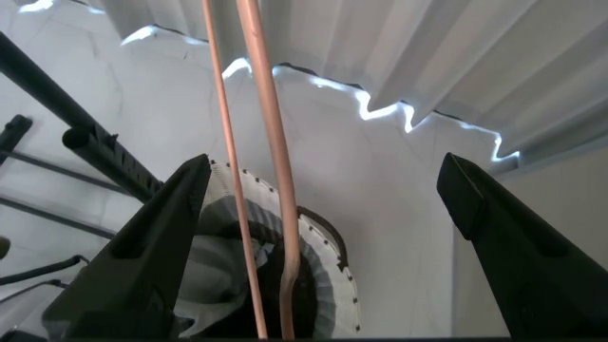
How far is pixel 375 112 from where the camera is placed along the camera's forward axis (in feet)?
3.99

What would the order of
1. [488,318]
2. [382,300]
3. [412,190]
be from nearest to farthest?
[488,318] < [382,300] < [412,190]

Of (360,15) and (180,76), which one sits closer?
(360,15)

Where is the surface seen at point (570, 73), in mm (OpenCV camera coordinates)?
(785, -285, 880)

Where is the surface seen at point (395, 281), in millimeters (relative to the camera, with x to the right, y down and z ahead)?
(314, 361, 1008)

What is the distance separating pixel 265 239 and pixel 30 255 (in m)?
0.70

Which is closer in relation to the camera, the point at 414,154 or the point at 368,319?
the point at 368,319

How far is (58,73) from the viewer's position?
1.12 meters

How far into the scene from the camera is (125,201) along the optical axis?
1.00 meters

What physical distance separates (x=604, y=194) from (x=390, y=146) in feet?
2.02

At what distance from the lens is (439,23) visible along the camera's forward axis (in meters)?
0.83

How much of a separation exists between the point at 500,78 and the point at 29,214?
5.038 feet

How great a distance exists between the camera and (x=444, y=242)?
107.1 centimetres

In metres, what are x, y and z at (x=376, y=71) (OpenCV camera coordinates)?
(0.276, -0.361, 1.110)

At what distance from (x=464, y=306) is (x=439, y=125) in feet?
2.17

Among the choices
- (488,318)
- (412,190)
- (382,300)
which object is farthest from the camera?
(412,190)

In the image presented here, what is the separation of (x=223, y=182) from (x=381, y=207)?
24.07 inches

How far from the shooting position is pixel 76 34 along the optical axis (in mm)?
1183

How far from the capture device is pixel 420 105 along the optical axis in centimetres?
115.0

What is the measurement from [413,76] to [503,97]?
0.32 meters

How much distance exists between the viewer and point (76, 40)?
1176mm

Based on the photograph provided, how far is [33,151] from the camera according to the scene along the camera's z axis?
102.0 centimetres
